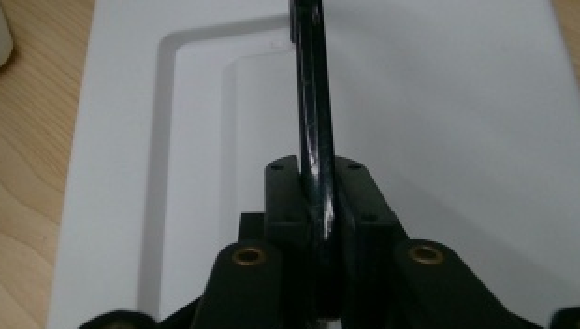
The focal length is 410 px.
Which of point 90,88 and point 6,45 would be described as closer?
point 90,88

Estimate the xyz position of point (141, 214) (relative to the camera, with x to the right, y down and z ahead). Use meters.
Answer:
(-0.047, 0.016, 0.126)

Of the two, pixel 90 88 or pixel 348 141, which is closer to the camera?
pixel 348 141

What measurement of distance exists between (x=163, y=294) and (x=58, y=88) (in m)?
0.130

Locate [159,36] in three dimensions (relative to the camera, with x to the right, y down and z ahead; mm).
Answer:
(-52, -51, 161)

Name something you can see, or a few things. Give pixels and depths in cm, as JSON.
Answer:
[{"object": "white lid", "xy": [461, 124], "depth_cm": 14.1}]

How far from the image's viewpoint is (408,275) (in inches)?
2.61

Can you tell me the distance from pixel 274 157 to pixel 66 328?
0.077 meters

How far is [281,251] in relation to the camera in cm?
7.6

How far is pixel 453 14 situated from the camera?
0.156 meters

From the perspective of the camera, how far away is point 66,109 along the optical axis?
0.617 ft

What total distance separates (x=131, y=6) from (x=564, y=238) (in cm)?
17.3

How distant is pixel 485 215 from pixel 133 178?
11.3cm

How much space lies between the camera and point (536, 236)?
4.24 inches

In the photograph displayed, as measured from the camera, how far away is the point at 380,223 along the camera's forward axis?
0.241ft

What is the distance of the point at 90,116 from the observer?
0.500 ft

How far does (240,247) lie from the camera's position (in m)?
0.073

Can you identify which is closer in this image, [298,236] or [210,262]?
[298,236]
